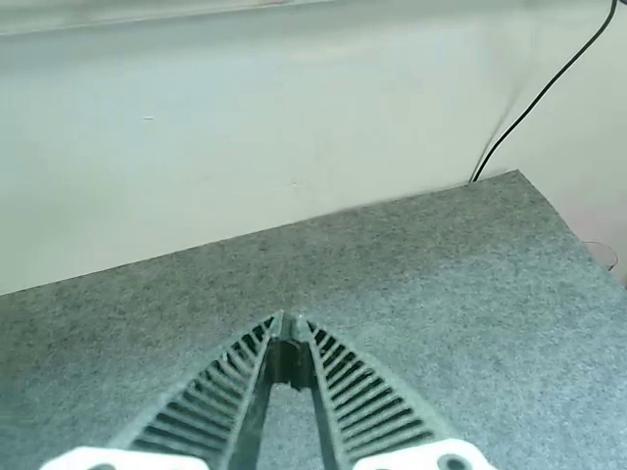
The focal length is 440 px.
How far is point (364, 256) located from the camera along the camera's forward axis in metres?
0.431

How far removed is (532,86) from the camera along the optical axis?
424 millimetres

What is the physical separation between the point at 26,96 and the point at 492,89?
0.371 m

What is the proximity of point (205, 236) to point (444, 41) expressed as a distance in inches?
10.73

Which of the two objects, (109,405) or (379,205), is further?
(379,205)

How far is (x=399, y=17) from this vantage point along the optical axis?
12.88 inches

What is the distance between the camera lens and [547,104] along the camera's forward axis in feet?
1.470

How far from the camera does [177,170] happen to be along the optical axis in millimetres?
364

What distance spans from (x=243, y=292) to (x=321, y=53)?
213 mm

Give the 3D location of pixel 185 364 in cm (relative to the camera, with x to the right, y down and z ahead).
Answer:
(-11.4, 10.5, 35.9)

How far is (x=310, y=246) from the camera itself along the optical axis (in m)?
0.436

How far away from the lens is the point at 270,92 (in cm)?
33.9

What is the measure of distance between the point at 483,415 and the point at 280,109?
0.285 metres

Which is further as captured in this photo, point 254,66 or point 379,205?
point 379,205

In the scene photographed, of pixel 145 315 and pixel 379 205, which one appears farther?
pixel 379 205

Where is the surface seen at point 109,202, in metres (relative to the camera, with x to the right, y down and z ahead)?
(-0.178, -0.027, 0.365)

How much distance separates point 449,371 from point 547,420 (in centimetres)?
7.7

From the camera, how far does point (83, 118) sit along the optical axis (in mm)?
308

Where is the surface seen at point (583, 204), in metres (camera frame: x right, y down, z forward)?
(0.355, -0.043, 0.613)

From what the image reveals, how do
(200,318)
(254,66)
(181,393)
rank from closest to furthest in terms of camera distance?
(181,393) < (254,66) < (200,318)

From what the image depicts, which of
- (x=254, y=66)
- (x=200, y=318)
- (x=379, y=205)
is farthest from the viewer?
(x=379, y=205)

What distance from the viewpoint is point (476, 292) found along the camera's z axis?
408 mm

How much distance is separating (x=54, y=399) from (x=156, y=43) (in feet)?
0.901
